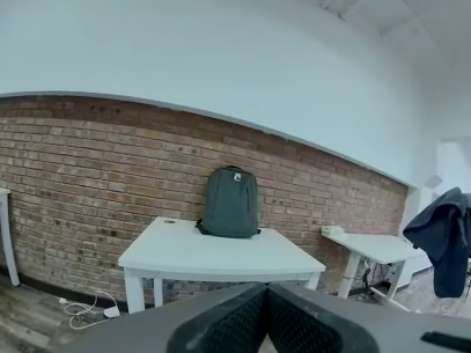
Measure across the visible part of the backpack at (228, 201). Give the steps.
True size ≈ 26.9 cm
Edges: (206, 201), (256, 201)
Size in pixels = 256 - 206 = 50 px
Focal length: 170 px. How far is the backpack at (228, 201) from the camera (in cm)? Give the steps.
Depth = focal length * true size / size in pixels = 170 * 26.9 / 50 = 91.5 cm
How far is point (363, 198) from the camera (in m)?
1.56
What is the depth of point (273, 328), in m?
0.10
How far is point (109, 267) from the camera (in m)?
0.91
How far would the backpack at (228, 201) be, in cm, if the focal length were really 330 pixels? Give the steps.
Depth = focal length * true size / size in pixels = 330 * 26.9 / 50 = 177.5 cm
